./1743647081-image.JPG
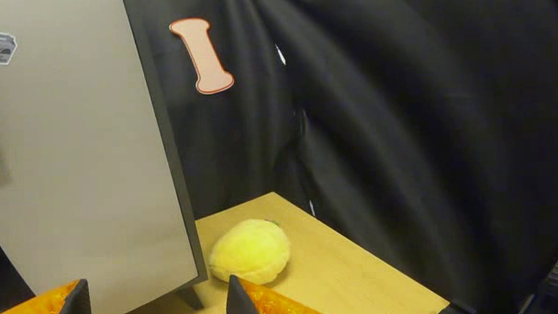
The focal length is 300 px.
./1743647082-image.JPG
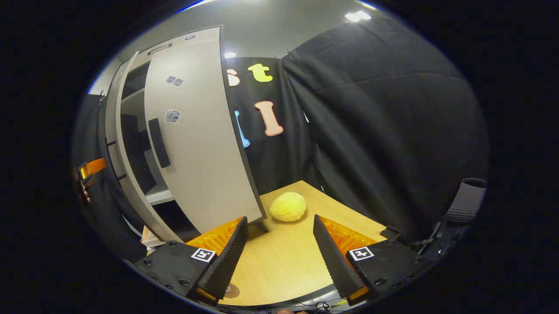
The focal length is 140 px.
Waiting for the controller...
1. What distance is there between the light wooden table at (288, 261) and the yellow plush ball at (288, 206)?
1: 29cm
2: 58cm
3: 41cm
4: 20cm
1: 29cm
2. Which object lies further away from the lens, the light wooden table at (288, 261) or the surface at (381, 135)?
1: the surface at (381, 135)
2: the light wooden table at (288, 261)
1: the surface at (381, 135)
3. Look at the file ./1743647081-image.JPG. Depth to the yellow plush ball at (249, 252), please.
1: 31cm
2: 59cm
2: 59cm
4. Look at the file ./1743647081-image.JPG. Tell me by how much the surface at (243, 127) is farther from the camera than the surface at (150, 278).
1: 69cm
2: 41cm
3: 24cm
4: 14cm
1: 69cm
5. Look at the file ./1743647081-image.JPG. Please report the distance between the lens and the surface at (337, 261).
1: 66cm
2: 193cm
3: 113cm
1: 66cm
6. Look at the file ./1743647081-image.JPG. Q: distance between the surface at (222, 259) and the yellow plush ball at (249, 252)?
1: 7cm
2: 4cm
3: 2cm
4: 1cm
1: 7cm
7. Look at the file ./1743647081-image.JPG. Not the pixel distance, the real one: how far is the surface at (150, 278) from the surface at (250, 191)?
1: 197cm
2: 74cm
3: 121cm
2: 74cm
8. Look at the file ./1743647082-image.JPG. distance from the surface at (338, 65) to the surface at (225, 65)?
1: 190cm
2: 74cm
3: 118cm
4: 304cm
2: 74cm
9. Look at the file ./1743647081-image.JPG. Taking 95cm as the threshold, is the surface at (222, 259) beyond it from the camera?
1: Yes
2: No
2: No
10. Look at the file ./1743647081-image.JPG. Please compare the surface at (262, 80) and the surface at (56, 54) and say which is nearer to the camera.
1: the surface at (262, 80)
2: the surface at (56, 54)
2: the surface at (56, 54)
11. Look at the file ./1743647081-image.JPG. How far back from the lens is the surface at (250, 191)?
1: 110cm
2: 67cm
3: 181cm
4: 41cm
1: 110cm
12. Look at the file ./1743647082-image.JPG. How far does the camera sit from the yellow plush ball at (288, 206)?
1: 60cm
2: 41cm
1: 60cm
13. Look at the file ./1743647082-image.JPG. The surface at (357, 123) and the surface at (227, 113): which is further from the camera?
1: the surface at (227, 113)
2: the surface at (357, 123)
2: the surface at (357, 123)
